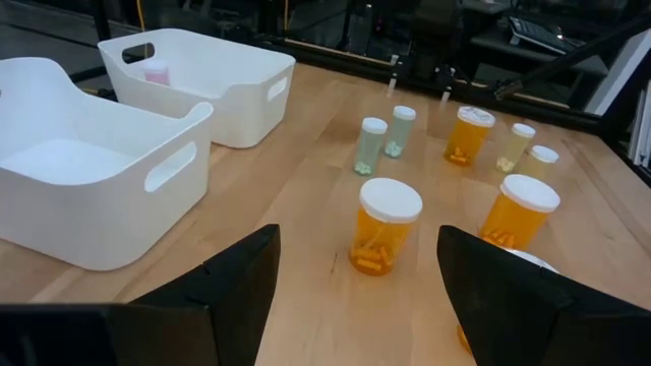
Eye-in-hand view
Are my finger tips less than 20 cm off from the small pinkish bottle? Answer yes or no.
no
